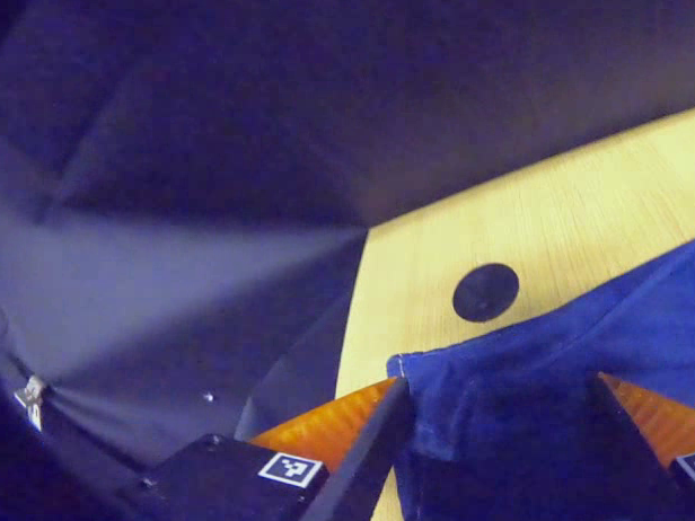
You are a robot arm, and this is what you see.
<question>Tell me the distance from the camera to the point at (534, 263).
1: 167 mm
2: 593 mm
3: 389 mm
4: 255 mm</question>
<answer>4</answer>
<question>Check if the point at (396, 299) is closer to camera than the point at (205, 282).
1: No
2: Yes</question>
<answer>2</answer>
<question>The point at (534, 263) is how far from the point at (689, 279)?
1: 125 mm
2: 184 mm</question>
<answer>1</answer>
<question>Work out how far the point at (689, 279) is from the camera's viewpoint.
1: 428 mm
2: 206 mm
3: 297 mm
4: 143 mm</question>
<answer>4</answer>
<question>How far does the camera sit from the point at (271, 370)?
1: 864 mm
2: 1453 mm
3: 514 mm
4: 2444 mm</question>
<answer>3</answer>
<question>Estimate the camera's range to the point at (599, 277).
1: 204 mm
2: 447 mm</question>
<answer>1</answer>
